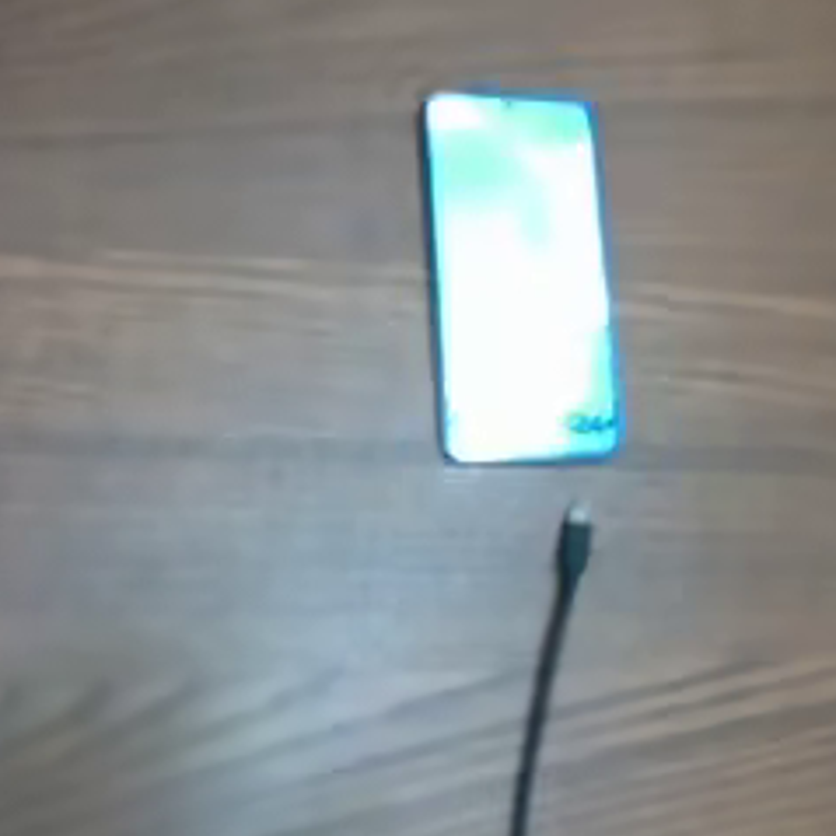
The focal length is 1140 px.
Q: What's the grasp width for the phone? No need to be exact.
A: 3 inches
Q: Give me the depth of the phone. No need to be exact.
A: 19 inches
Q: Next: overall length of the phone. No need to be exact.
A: 6 inches
